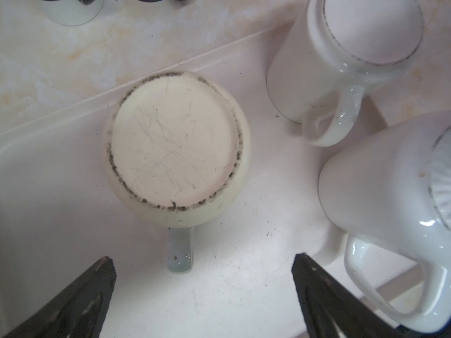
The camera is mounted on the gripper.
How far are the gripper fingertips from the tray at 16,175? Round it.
20 centimeters
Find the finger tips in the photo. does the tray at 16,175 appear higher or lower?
higher
